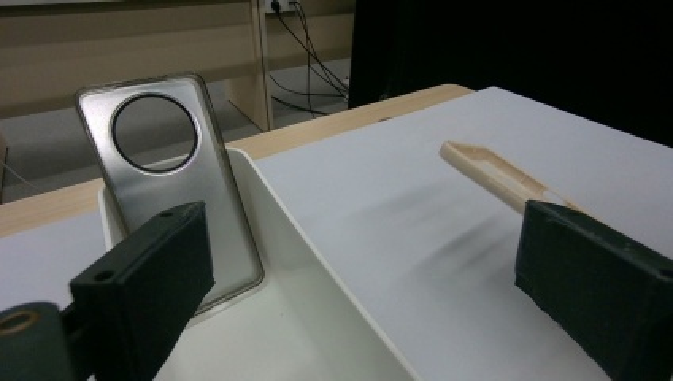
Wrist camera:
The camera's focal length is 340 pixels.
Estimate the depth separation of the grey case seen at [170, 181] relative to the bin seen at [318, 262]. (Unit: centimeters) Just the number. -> 5.3
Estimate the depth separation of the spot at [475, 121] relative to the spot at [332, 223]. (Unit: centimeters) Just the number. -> 19.2
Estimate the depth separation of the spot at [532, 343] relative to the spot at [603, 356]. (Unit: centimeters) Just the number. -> 16.9
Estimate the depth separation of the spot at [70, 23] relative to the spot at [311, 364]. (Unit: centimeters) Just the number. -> 97.7
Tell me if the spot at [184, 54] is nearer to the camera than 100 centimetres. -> No.
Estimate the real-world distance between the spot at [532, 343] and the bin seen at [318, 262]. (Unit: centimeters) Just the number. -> 17.3
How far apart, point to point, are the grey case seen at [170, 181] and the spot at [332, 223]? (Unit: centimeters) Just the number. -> 15.5
